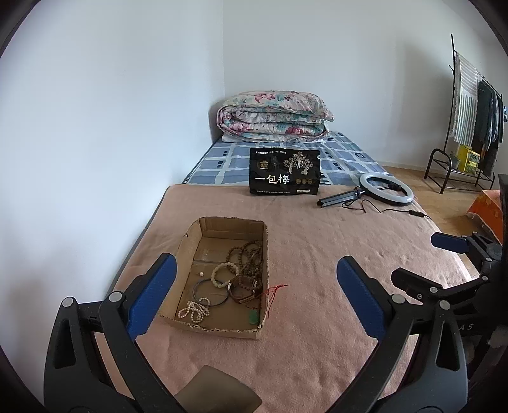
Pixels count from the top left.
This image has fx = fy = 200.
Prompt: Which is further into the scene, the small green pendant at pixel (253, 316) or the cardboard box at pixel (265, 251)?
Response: cardboard box

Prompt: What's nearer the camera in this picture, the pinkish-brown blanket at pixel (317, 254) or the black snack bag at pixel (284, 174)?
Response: pinkish-brown blanket

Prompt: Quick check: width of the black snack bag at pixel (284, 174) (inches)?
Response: 6.0

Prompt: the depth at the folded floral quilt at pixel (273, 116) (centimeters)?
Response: 114.1

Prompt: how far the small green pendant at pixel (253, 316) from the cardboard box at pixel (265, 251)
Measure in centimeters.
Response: 13.4

